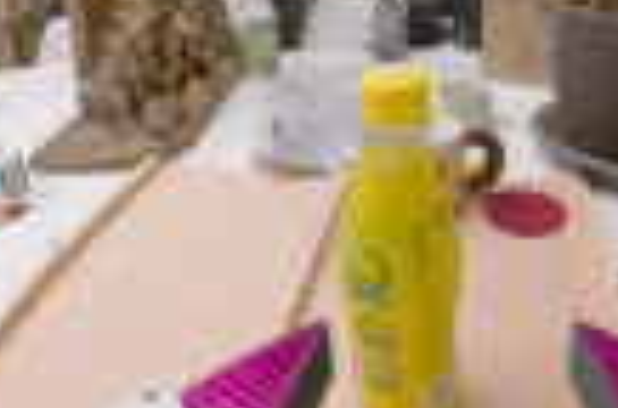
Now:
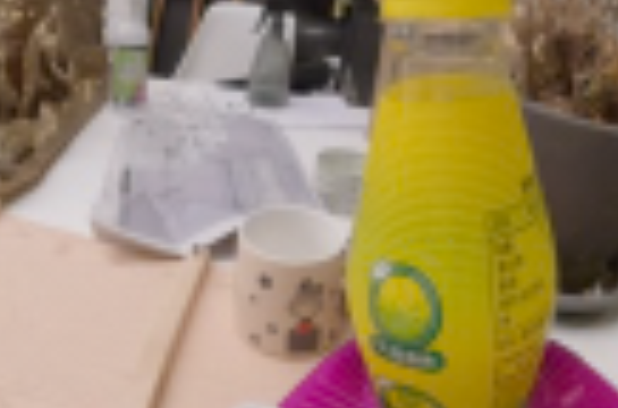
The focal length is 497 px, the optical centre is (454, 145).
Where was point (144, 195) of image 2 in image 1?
[293, 134]
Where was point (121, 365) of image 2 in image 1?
[286, 247]
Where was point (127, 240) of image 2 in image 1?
[285, 163]
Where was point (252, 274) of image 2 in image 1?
hidden
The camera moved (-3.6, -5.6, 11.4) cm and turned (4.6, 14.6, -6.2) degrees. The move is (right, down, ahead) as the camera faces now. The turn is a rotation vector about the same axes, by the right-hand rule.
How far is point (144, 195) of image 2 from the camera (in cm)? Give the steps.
In image 1: (293, 134)
Lens distortion: too large to triangulate
Depth ≈ 49.8 cm
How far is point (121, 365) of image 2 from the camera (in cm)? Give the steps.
In image 1: (286, 247)
Lens distortion: too large to triangulate
Depth ≈ 28.1 cm
